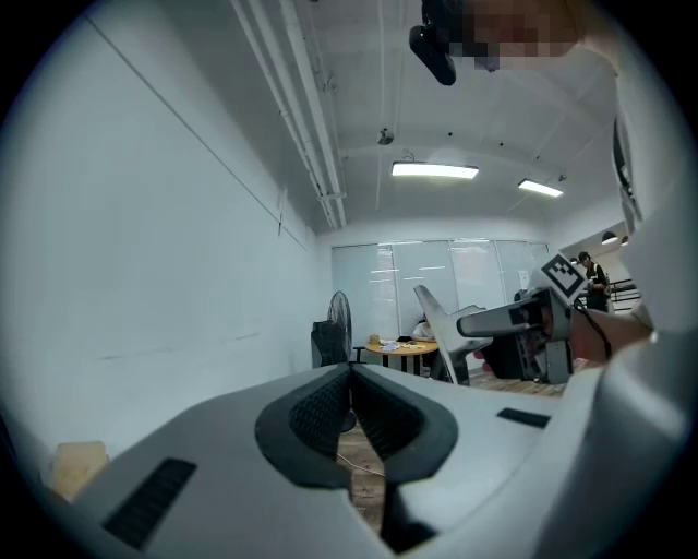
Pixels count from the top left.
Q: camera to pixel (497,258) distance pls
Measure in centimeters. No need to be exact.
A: approx. 256 centimeters
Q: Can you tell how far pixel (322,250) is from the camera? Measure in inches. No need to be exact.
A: approx. 112 inches
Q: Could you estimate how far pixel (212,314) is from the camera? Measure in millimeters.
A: approx. 707 millimeters
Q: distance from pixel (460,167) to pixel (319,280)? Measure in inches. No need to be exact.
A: approx. 103 inches
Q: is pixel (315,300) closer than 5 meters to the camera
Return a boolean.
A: true
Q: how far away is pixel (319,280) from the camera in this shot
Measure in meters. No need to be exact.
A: approx. 2.76 meters
